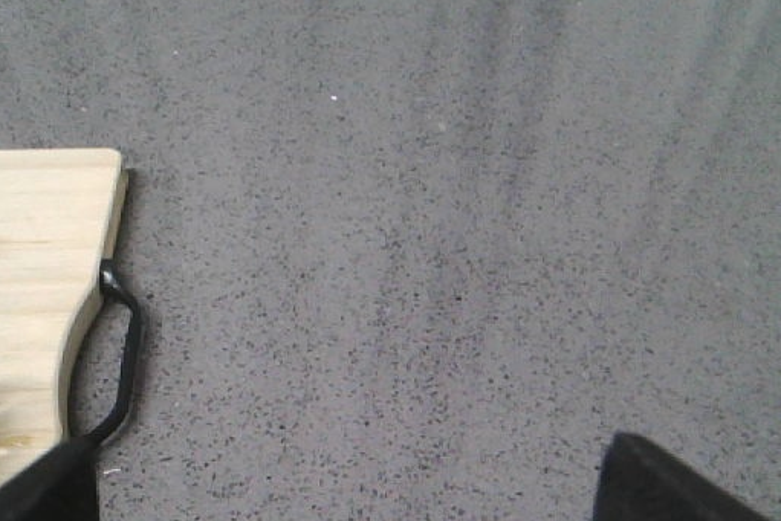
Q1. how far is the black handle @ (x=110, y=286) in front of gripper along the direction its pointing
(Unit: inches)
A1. 8.7

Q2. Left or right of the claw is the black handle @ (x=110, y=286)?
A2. left

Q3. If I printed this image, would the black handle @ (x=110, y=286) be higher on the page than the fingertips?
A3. yes

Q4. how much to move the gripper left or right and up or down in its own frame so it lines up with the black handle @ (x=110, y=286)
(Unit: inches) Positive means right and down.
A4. -4.3, 1.9

